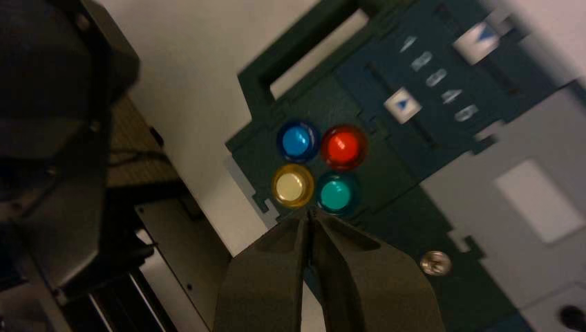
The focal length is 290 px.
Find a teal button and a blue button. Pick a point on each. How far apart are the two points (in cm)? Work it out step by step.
Teal button: pixel (336, 194), depth ≈ 20.3 cm
Blue button: pixel (296, 137), depth ≈ 21.3 cm
Difference across the image ≈ 4.8 cm
Depth difference = 21.3 - 20.3 = 1.0 cm
Straight-line distance = √(difference across the image² + depth difference²) = √(4.8² + 1.0²) = 4.9 cm
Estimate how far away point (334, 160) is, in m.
0.204
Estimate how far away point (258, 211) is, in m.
0.235
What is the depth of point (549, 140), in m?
0.176
